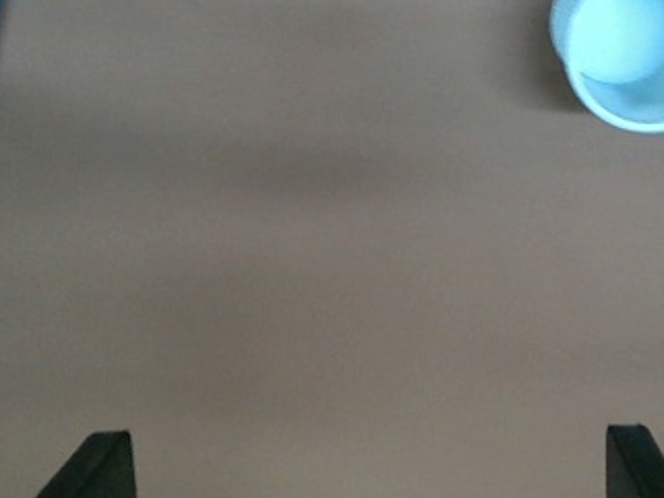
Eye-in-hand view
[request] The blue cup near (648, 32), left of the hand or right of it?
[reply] Right.
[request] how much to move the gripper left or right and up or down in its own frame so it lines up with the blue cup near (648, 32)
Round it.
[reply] 15 cm to the right, then 9 cm up.
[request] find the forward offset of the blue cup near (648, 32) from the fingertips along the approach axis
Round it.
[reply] 34 cm.
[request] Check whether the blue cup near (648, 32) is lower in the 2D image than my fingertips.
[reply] No.
